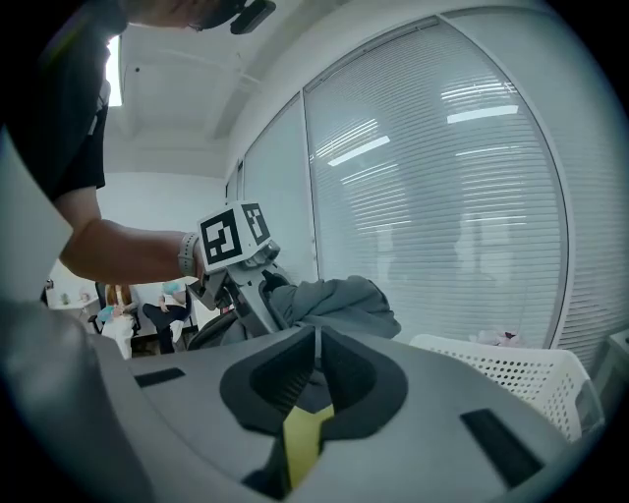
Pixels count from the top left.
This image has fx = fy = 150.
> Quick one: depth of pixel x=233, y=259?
Approximately 14.5 centimeters.
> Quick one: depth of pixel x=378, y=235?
Approximately 59.6 centimeters.
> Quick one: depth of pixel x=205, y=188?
Approximately 202.9 centimeters.
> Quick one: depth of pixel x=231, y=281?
Approximately 15.2 centimeters.
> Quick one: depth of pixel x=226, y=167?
Approximately 214.1 centimeters.
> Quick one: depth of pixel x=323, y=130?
Approximately 72.8 centimeters.
